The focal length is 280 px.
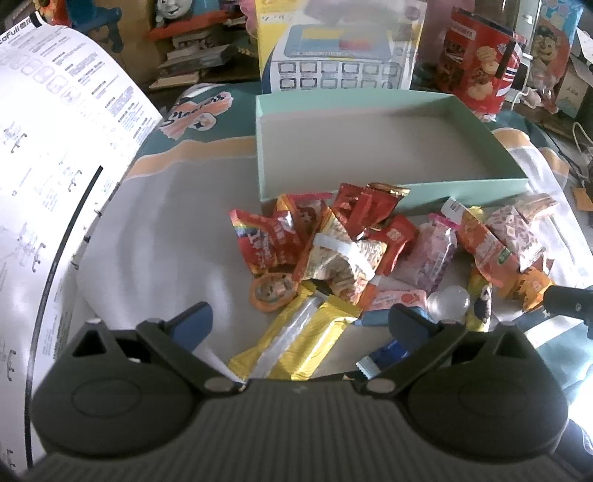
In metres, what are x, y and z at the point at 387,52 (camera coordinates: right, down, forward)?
(0.170, -0.362, 0.429)

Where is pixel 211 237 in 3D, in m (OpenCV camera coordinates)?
(-0.105, -0.001, 0.319)

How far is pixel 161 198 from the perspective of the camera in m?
0.359

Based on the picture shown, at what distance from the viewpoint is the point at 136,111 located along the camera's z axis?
1.479 ft

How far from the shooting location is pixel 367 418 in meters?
0.049

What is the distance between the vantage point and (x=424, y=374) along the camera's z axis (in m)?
0.064

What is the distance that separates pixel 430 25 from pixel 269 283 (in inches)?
32.75

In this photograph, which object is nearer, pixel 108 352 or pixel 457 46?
pixel 108 352

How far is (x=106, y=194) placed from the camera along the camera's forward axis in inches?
14.79

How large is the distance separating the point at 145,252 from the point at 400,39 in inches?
22.13

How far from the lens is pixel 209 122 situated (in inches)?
18.33

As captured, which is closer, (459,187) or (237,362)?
(237,362)

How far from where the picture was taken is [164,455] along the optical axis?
0.114 feet

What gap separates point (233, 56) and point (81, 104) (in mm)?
442

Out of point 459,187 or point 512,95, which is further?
point 512,95

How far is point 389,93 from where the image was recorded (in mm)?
428

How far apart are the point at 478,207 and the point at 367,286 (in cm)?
20.2

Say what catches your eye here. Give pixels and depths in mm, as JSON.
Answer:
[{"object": "mint-green box", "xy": [446, 192], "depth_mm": 303}, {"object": "yellow wrapper", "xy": [300, 341], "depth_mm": 231}]
